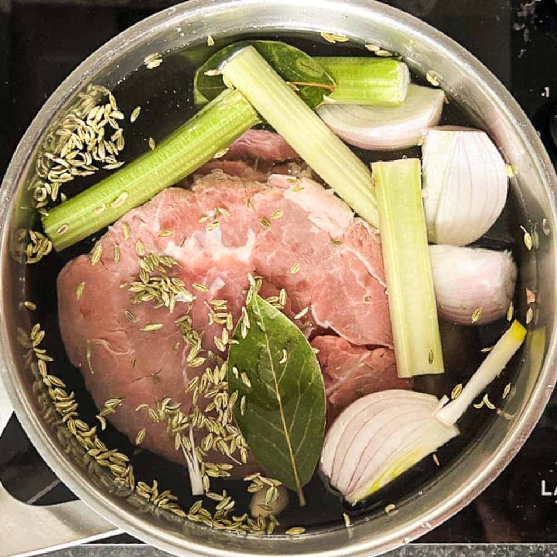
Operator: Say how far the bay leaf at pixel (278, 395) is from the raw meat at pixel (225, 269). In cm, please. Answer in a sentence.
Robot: The segment joining the bay leaf at pixel (278, 395) and the raw meat at pixel (225, 269) has a length of 5.1 cm.
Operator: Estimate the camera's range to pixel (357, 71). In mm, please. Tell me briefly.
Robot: Pixel (357, 71) is at a depth of 504 mm.
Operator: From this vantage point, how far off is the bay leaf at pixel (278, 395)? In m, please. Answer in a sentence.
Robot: In camera coordinates, the bay leaf at pixel (278, 395) has a depth of 0.494 m.
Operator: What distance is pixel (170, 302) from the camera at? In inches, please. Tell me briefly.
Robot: The depth of pixel (170, 302) is 19.7 in.
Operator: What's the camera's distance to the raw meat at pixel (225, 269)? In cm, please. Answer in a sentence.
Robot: The raw meat at pixel (225, 269) is at a depth of 50.2 cm.
